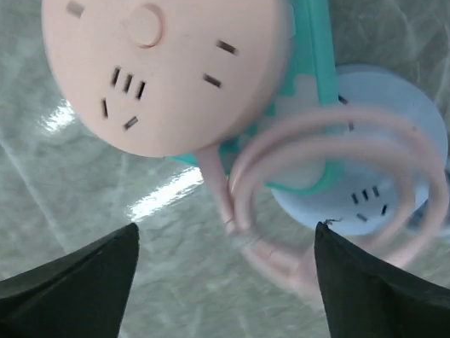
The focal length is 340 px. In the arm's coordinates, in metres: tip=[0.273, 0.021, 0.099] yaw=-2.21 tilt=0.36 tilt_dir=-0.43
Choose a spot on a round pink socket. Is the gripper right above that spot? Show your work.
Round pink socket: at (162, 67)
Where the gripper would land: (227, 221)
Error right in the image ≈ -0.026 m
Error up in the image ≈ 0.067 m
Image right, in the arm's axes = (cos(yaw), sin(yaw)) = (cos(-2.21), sin(-2.21)) = (-0.597, -0.803)
Image up, in the arm's axes = (-sin(yaw), cos(yaw)) = (0.803, -0.597)
Move = error right * image right + error up * image up = -0.026 * (-0.597, -0.803) + 0.067 * (0.803, -0.597) = (0.069, -0.019) m
Goal = tip + move = (0.273, 0.021) + (0.069, -0.019) = (0.342, 0.002) m
Distance to move = sqrt(0.069^2 + (-0.019)^2) = 0.072 m
Lined up (within 0.02 m)? 0.072 >= 0.02, so no
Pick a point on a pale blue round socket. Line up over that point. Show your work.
Pale blue round socket: at (383, 190)
Where the gripper would land: (227, 221)
Error right in the image ≈ 0.086 m
Error up in the image ≈ -0.007 m (measured parallel to the ground, though from here the point appears above the landing spot)
Image right, in the arm's axes = (cos(yaw), sin(yaw)) = (cos(-2.21), sin(-2.21)) = (-0.597, -0.803)
Image up, in the arm's axes = (-sin(yaw), cos(yaw)) = (0.803, -0.597)
Move = error right * image right + error up * image up = 0.086 * (-0.597, -0.803) + (-0.007) * (0.803, -0.597) = (-0.057, -0.065) m
Goal = tip + move = (0.273, 0.021) + (-0.057, -0.065) = (0.216, -0.044) m
Distance to move = sqrt((-0.057)^2 + (-0.065)^2) = 0.086 m
Lined up to begin with (within 0.02 m)? 0.086 >= 0.02, so no
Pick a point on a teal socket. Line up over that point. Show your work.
Teal socket: at (315, 92)
Where the gripper would land: (227, 221)
Error right in the image ≈ 0.037 m
Error up in the image ≈ 0.055 m
Image right, in the arm's axes = (cos(yaw), sin(yaw)) = (cos(-2.21), sin(-2.21)) = (-0.597, -0.803)
Image up, in the arm's axes = (-sin(yaw), cos(yaw)) = (0.803, -0.597)
Move = error right * image right + error up * image up = 0.037 * (-0.597, -0.803) + 0.055 * (0.803, -0.597) = (0.022, -0.063) m
Goal = tip + move = (0.273, 0.021) + (0.022, -0.063) = (0.295, -0.042) m
Distance to move = sqrt(0.022^2 + (-0.063)^2) = 0.067 m
Lined up to begin with (within 0.02 m)? 0.067 >= 0.02, so no
